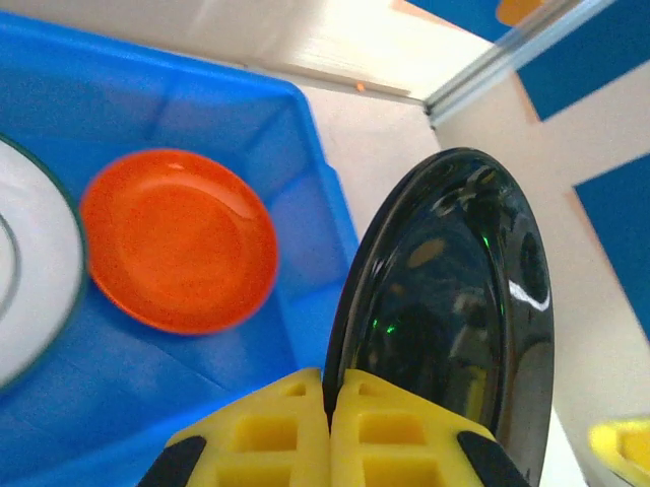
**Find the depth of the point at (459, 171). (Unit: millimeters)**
137 mm.

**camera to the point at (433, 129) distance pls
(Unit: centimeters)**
72.7 cm.

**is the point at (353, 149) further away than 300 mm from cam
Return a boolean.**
True

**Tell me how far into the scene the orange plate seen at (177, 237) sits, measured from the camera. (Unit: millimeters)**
312 mm.

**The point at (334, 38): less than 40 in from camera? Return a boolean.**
True

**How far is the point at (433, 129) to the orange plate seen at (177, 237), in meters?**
0.558 m.

